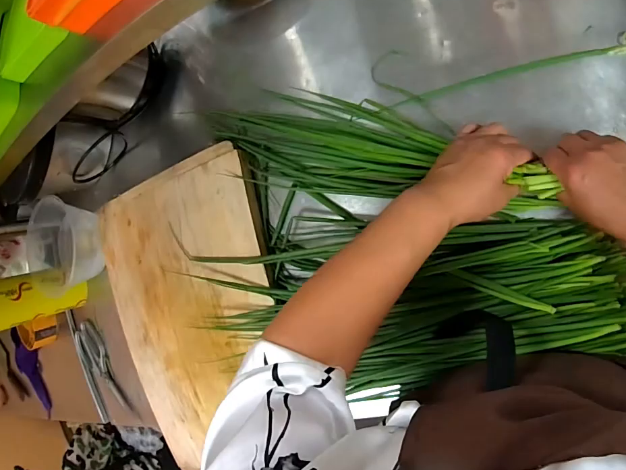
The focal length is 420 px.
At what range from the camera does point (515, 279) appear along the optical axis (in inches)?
16.08

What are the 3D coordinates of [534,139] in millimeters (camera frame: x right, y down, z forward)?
(255, -119, 435)

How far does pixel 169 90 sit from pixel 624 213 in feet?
2.292

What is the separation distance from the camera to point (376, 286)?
1.085 ft

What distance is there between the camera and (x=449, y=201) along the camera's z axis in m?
0.349

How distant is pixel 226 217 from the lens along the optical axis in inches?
22.18

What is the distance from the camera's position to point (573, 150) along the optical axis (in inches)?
12.45

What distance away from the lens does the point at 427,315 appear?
0.434 m

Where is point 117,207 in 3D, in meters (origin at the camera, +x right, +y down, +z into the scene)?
(-0.349, -0.050, 0.672)

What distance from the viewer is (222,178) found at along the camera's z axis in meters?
0.565

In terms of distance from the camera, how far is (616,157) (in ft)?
0.938

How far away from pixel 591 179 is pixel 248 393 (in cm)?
32.5

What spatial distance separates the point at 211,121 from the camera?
636mm

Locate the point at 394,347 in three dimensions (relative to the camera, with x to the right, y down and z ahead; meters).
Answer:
(0.089, 0.126, 0.451)
